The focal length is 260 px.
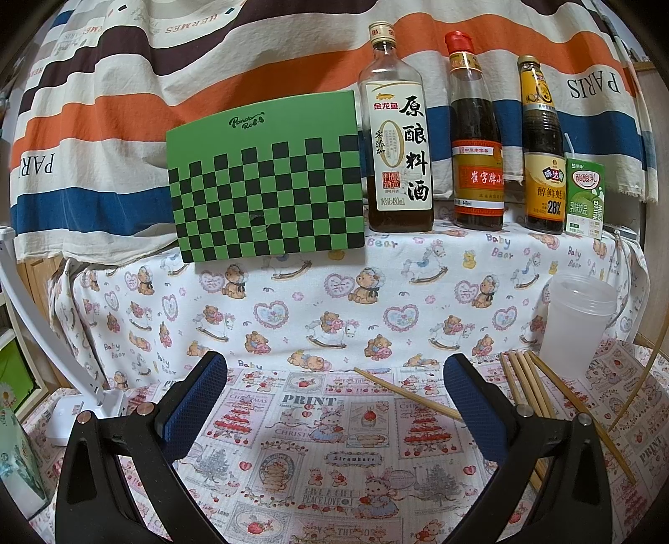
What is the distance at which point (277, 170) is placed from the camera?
0.19 meters

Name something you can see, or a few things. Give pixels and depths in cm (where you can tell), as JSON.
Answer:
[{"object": "red-capped bottle", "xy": [477, 142], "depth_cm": 21.7}, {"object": "green drink carton", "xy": [584, 195]}, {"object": "green checkered box", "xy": [268, 180], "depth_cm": 19.1}, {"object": "yellow-labelled sauce bottle", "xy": [542, 155]}, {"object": "rice wine bottle", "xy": [395, 138], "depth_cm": 22.1}, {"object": "cloth-covered shelf", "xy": [376, 260], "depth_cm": 23.6}]

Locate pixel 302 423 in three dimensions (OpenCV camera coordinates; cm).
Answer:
(-2.8, 13.1, 20.8)

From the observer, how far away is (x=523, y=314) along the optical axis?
0.818ft

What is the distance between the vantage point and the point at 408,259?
0.769ft

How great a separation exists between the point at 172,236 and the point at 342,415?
0.995 feet

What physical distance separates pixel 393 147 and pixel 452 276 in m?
0.14

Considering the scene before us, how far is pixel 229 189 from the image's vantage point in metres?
0.19

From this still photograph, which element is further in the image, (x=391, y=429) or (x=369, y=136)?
(x=369, y=136)

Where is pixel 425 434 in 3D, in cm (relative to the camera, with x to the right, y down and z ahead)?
(7.9, 13.2, 18.0)

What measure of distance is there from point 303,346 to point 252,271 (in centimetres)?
9.7

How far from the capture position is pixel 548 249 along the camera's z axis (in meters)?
0.22

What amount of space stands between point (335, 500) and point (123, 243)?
37.0 cm

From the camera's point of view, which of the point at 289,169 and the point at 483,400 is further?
the point at 289,169

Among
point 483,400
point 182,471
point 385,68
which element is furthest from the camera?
point 385,68

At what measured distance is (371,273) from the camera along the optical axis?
0.24m

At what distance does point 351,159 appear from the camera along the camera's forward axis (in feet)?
0.60

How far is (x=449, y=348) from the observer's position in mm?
267
